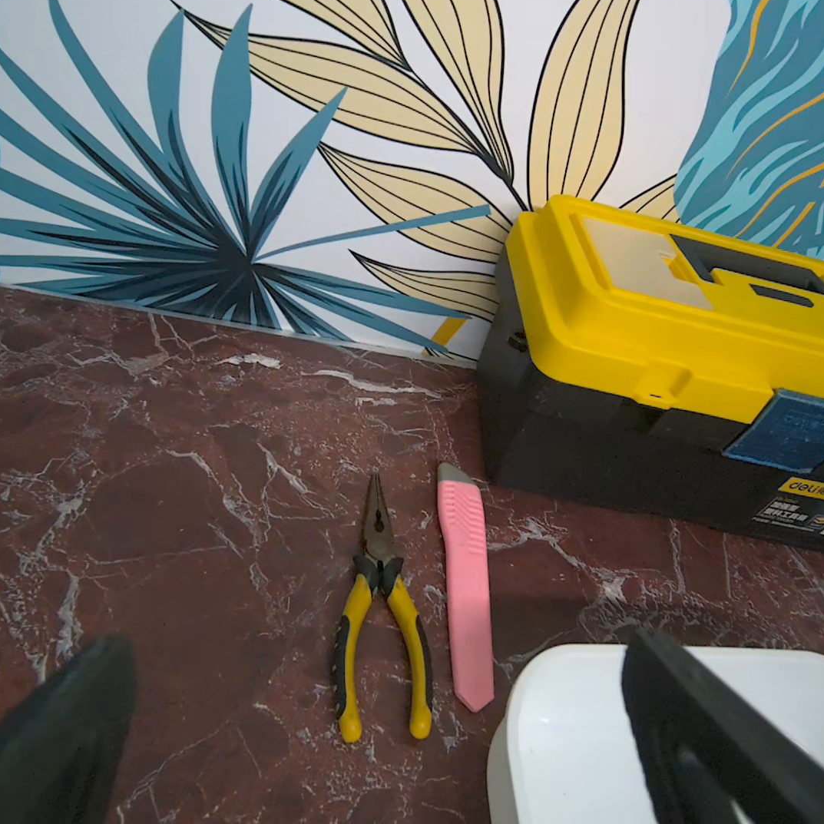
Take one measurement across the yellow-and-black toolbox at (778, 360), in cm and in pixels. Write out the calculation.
Physical size ≈ 21.7 cm
Edge pixels: (742, 533), (800, 256)
Apparent size = √((800 − 742)² + (533 − 256)²) = 283 px
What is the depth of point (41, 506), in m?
0.33
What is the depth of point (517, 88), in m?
0.40
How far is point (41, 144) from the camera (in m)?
0.42
